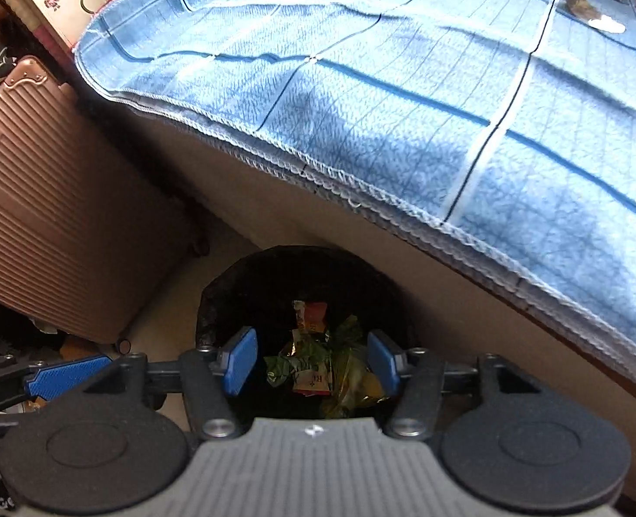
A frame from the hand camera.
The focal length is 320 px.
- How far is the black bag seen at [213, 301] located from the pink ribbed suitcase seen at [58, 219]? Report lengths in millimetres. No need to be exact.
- Roughly 472 mm
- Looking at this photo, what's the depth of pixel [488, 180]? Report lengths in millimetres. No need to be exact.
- Roughly 112 mm
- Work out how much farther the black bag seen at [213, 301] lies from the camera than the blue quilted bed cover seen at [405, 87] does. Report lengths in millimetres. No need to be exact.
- Roughly 261 mm
